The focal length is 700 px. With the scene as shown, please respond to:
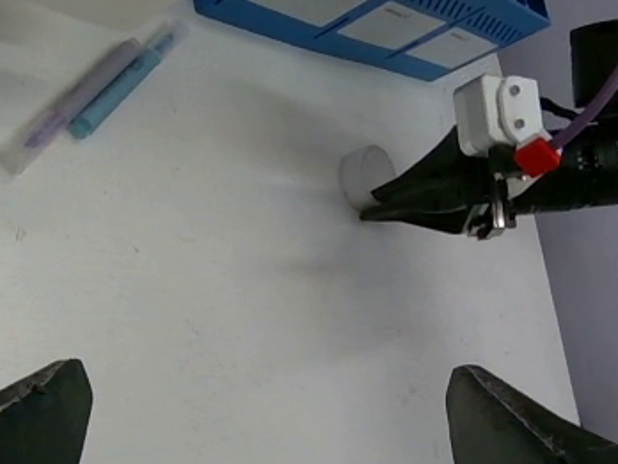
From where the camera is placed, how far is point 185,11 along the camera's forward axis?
46.4 cm

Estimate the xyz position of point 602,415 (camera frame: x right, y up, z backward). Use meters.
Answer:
(0.356, -0.222, -0.834)

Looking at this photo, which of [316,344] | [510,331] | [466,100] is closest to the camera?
[466,100]

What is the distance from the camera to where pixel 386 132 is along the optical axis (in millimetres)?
621

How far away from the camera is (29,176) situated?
34.0cm

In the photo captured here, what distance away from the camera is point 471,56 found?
26.46 inches

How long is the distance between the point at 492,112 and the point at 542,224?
545 millimetres

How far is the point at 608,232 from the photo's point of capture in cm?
85.7

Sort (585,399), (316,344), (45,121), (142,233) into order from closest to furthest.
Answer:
1. (45,121)
2. (142,233)
3. (316,344)
4. (585,399)

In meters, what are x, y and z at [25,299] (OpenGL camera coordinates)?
(-0.132, -0.031, -0.319)

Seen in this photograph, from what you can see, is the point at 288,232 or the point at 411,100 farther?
the point at 411,100

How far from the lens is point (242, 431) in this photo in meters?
0.40

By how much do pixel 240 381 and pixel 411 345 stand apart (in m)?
0.19

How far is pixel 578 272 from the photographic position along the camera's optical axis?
87.0cm

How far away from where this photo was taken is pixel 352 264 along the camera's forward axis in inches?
20.77

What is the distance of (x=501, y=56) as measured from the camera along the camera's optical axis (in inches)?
37.74

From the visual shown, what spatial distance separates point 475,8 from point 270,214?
0.24 meters

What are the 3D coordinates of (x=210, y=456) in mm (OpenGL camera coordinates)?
(-54, -124, -374)

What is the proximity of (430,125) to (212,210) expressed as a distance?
328 mm

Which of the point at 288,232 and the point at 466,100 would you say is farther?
the point at 288,232

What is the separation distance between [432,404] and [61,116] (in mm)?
361

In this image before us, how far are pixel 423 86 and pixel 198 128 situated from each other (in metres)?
0.33

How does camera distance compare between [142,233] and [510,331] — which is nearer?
[142,233]
